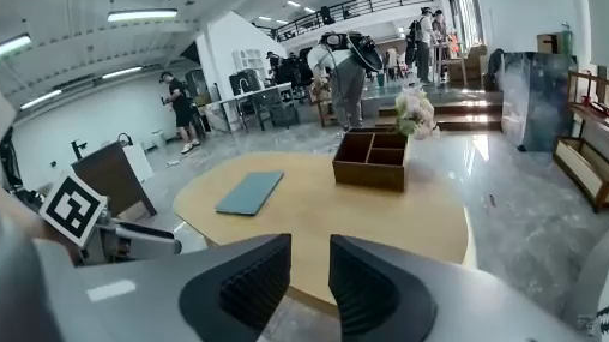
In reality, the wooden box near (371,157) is 0.19 m wide.
